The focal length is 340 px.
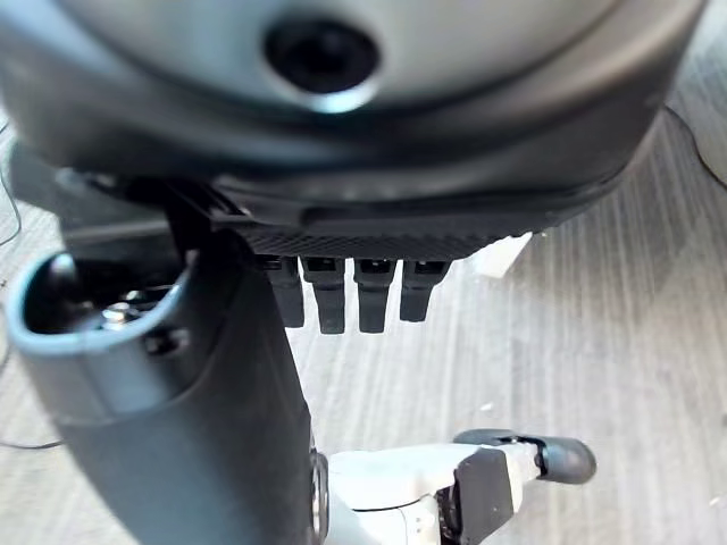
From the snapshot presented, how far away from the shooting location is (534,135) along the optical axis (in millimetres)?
53

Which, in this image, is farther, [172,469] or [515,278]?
[515,278]

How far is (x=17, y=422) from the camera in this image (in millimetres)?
572

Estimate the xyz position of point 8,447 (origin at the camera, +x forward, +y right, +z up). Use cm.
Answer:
(55.8, -58.9, -27.3)

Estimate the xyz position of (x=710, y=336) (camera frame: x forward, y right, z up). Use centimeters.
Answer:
(61.2, 62.7, -9.5)

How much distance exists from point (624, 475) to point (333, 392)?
1.558ft

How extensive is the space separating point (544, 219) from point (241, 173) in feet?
0.198

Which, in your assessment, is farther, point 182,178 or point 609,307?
point 609,307

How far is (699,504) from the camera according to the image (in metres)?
0.516

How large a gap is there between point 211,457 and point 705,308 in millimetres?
877

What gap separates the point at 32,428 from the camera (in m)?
0.569

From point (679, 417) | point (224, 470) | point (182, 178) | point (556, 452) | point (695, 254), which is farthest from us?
point (695, 254)

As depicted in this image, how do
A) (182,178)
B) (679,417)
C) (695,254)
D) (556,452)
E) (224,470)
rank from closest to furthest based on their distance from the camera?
(182,178) < (224,470) < (556,452) < (679,417) < (695,254)

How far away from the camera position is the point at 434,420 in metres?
0.559

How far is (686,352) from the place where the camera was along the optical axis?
1.979 feet

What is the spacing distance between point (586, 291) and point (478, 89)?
731 mm

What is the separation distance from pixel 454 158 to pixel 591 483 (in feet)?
2.173

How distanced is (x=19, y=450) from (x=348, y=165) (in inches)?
31.93

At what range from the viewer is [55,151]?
4.5 cm

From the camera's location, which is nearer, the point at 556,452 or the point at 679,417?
the point at 556,452

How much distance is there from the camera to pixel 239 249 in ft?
0.207

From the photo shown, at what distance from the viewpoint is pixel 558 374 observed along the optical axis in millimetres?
592

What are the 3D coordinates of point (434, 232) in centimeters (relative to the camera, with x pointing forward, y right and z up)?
(7.6, 1.6, 1.1)
